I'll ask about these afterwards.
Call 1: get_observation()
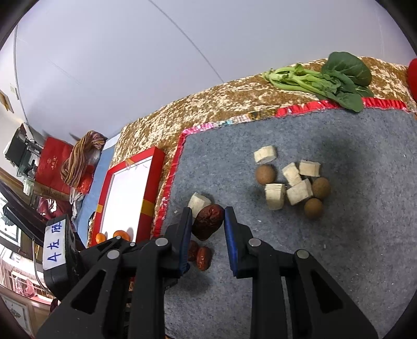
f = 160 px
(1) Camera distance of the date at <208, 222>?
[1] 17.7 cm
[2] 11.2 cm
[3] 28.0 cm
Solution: [2]
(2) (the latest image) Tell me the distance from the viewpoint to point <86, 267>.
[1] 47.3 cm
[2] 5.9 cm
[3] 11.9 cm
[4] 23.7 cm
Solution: [3]
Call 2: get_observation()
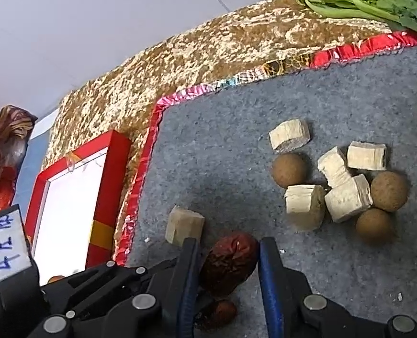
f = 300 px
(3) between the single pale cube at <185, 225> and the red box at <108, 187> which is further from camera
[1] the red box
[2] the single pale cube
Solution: [1]
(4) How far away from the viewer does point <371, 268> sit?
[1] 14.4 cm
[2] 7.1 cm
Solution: [1]
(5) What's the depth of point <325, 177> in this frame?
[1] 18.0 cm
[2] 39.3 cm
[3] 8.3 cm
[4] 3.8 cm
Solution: [1]
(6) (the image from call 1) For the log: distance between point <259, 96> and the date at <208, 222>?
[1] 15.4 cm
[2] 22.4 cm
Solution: [2]
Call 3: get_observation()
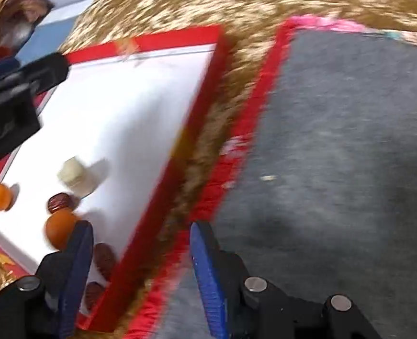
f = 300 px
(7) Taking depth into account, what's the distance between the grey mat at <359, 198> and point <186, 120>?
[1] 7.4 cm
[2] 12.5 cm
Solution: [2]
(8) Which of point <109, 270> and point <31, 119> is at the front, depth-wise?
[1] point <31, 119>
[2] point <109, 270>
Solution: [1]
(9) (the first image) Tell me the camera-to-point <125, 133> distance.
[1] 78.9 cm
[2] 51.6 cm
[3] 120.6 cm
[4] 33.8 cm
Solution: [2]
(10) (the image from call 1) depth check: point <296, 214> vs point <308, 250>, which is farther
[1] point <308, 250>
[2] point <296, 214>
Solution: [2]
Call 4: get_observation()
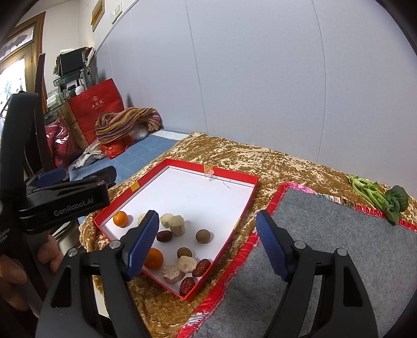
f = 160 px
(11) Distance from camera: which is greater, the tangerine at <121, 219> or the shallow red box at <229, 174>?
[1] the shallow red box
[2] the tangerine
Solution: [1]
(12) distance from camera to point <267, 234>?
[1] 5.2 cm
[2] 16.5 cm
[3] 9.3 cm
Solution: [3]
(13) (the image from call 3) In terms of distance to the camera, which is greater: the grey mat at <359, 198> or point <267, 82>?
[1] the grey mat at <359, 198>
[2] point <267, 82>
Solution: [2]
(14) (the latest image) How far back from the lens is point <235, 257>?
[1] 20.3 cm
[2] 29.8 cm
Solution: [1]
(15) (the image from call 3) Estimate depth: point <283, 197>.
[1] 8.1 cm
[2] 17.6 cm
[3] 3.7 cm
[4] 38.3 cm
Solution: [2]
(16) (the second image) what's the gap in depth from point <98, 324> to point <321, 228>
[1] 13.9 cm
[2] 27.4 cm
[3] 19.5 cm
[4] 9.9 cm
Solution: [4]
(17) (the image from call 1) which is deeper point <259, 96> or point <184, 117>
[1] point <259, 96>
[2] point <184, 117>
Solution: [2]
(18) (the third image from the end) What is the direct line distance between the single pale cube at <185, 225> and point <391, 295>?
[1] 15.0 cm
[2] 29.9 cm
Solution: [1]
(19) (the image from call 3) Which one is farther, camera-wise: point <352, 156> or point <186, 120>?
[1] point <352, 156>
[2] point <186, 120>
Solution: [2]
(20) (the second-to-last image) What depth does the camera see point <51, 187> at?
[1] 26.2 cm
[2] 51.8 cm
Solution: [1]
